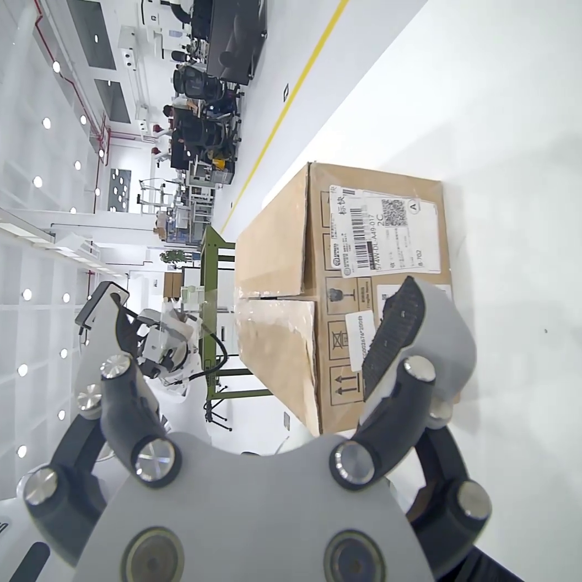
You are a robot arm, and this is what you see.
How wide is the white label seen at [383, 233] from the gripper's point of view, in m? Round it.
0.08 meters
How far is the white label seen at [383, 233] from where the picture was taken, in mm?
244 millimeters
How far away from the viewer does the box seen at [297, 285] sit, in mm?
238 millimeters
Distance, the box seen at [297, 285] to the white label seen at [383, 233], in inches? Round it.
4 inches
